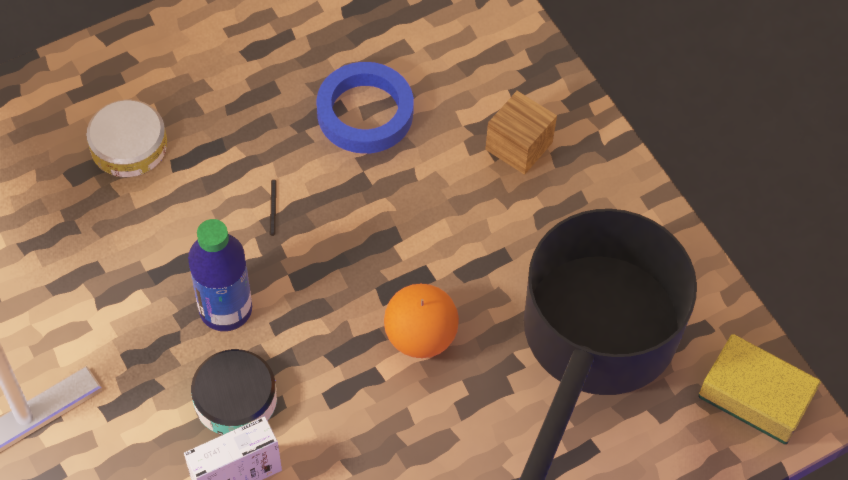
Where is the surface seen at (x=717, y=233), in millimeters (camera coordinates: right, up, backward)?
(471, 10, -2649)

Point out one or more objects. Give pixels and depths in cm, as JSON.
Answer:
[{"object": "bottle", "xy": [220, 277], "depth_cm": 163.2}]

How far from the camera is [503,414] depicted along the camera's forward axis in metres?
1.689

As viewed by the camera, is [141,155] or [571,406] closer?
[571,406]

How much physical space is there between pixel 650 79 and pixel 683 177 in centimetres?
19.9

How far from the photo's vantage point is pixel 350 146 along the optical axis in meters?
1.836

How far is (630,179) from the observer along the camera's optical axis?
1834 millimetres

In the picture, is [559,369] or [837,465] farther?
[837,465]

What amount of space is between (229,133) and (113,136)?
0.427 feet

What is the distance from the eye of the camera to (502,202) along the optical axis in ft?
5.958

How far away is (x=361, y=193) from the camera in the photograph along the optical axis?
1.818 meters

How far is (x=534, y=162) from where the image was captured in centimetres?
184.0

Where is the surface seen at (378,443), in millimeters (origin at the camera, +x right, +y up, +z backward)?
(-46, -206, -1670)

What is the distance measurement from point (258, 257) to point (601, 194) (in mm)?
383

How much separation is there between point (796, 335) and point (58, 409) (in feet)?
4.268

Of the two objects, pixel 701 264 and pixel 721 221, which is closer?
pixel 701 264

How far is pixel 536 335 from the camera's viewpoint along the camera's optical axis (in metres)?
1.681

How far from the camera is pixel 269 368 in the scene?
1.674 metres
